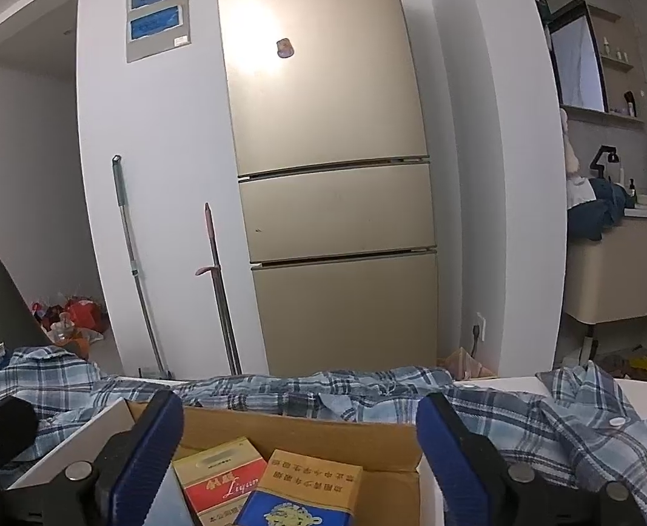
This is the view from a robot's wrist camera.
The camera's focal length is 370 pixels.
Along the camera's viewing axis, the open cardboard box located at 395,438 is 0.21 m out.
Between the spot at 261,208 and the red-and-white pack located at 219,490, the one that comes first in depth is the red-and-white pack located at 219,490.
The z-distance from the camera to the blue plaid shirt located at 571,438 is 0.17 m.
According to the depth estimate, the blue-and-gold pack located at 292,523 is 0.14 m from the camera.
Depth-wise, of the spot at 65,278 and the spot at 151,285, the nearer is the spot at 151,285.
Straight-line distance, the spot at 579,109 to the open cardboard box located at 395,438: 1.79 m.
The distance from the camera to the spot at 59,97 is 2.61 m.
